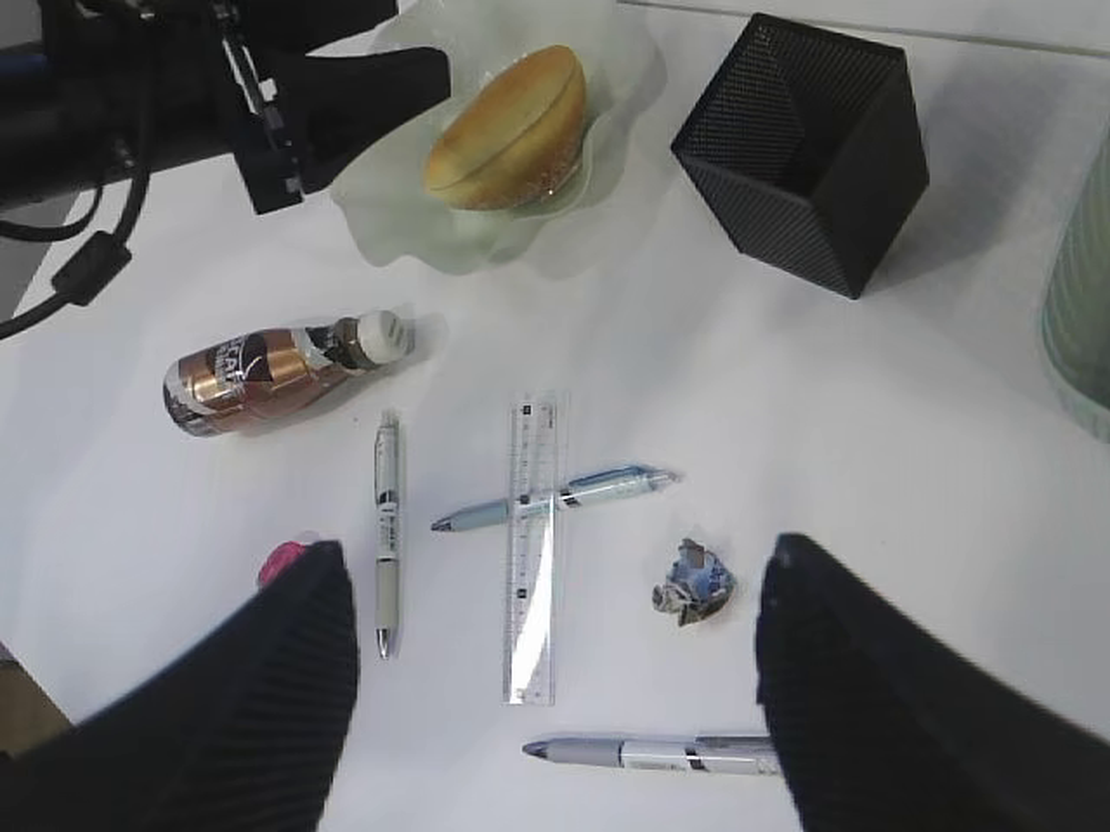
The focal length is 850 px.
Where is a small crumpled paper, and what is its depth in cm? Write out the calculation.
Pixel: (698, 578)
Endpoints: (676, 619), (715, 553)
Size in the image = sqrt((715 - 676)^2 + (619 - 553)^2) = 77 px
True size: about 3.7 cm
Depth = focal length * true size / size in the image = 850 * 3.7 / 77 = 40.8 cm
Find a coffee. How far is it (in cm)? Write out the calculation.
Pixel: (276, 375)
Endpoints: (276, 328), (303, 410)
Size in the image = sqrt((303 - 276)^2 + (410 - 328)^2) = 86 px
True size: about 5.7 cm
Depth = focal length * true size / size in the image = 850 * 5.7 / 86 = 56.3 cm
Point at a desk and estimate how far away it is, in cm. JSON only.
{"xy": [972, 486], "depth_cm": 37.7}
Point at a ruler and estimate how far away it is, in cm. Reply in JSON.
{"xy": [535, 552], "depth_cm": 46.5}
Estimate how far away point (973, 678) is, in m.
0.082
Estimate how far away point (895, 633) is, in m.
0.090
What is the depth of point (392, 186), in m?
0.590
